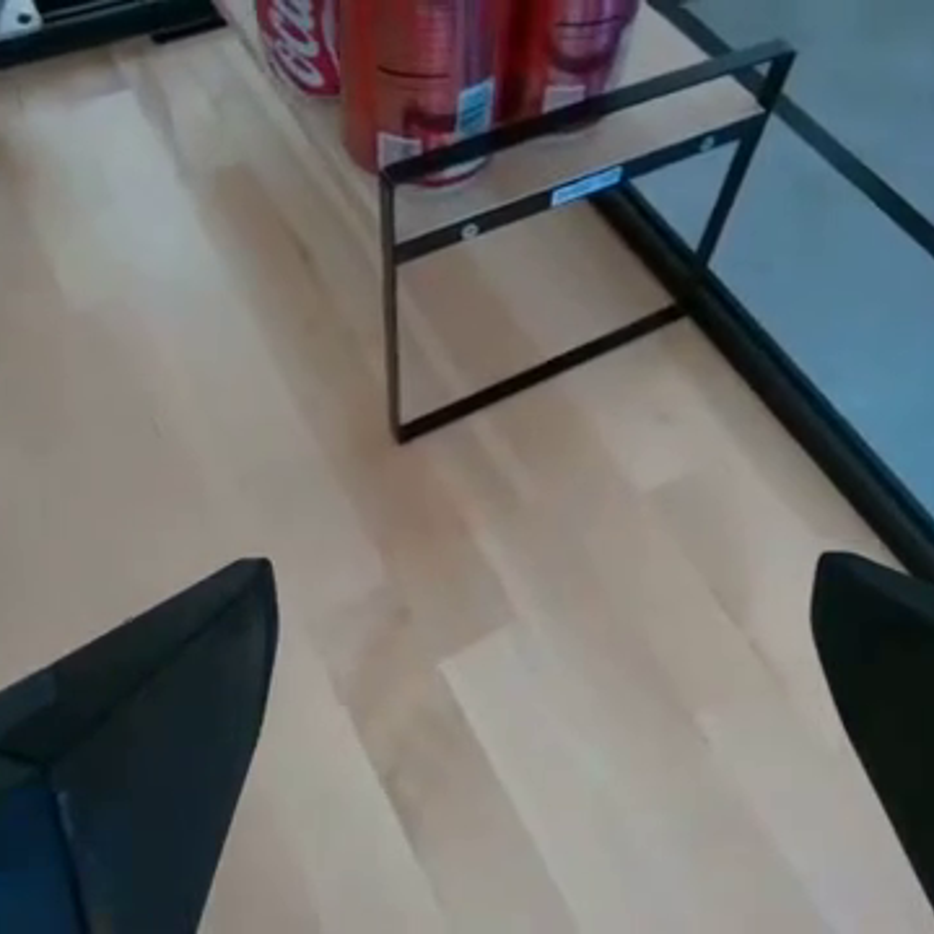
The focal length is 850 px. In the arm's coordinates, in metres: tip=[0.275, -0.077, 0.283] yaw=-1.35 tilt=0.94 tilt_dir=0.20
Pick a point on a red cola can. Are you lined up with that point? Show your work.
Red cola can: pixel (426, 50)
Going straight down, the gripper lands at: (465, 889)
Error right in the image ≈ -0.021 m
Error up in the image ≈ 0.239 m
Image right, in the arm's axes = (cos(yaw), sin(yaw)) = (cos(-1.35), sin(-1.35)) = (0.219, -0.976)
Image up, in the arm's axes = (-sin(yaw), cos(yaw)) = (0.976, 0.219)
Move = error right · image right + error up · image up = -0.021 · (0.219, -0.976) + 0.239 · (0.976, 0.219) = (0.229, 0.073) m
Target = tip + move = (0.275, -0.077) + (0.229, 0.073) = (0.504, -0.004) m
Distance to move = √(0.229² + 0.073²) = 0.240 m
Lined up (within 0.02 m)? 0.240 ≥ 0.02, so no
